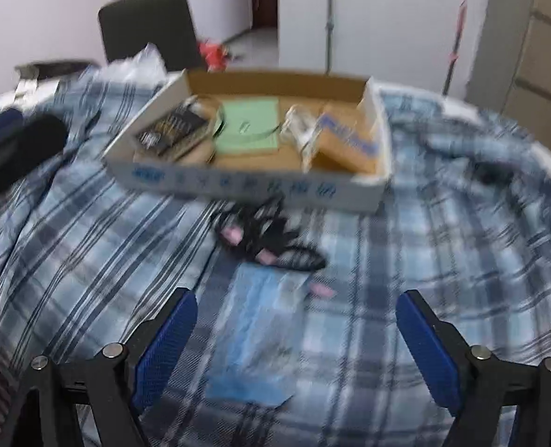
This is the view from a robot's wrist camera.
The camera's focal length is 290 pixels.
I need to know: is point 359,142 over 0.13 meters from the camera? yes
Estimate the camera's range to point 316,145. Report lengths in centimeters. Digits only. 20.4
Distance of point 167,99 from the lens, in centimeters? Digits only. 29.8
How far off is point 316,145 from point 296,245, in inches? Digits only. 2.9
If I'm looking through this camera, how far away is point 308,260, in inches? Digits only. 7.5
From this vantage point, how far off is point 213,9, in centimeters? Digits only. 242.8
